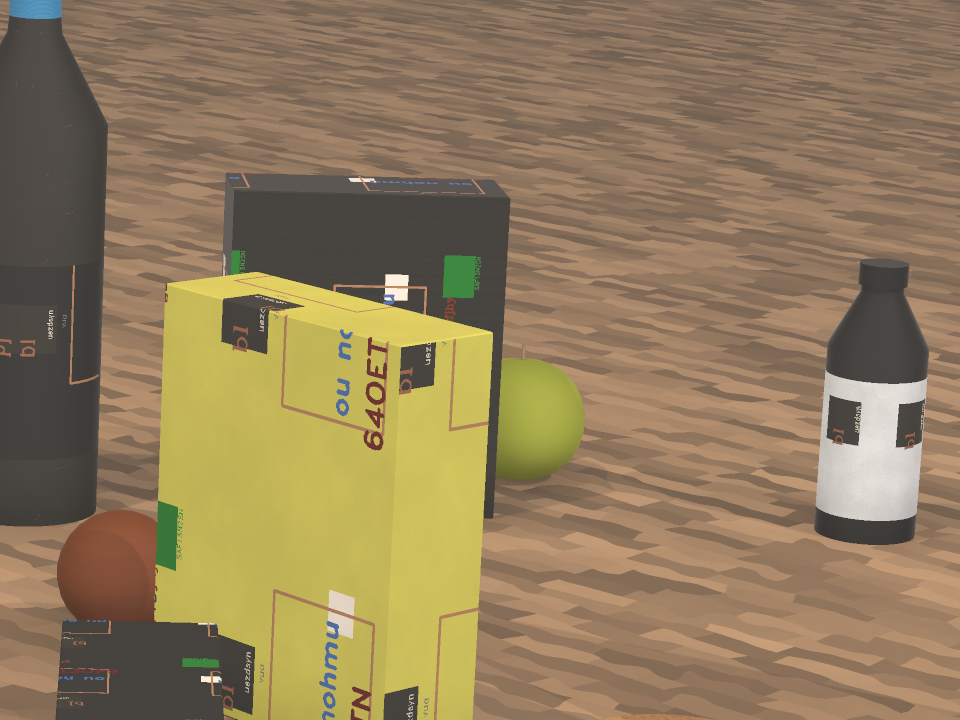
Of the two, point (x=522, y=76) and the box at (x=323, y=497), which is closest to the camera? The nearer to the camera, of point (x=522, y=76) and the box at (x=323, y=497), is the box at (x=323, y=497).
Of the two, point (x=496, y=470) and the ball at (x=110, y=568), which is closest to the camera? The nearer to the camera, of point (x=496, y=470) and the ball at (x=110, y=568), is the ball at (x=110, y=568).
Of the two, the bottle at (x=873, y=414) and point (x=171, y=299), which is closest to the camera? The nearer to the camera, of the bottle at (x=873, y=414) and point (x=171, y=299), is point (x=171, y=299).
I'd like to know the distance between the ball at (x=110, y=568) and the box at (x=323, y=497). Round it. A string stretched from the ball at (x=110, y=568) to the box at (x=323, y=497) would measure 0.2 metres.
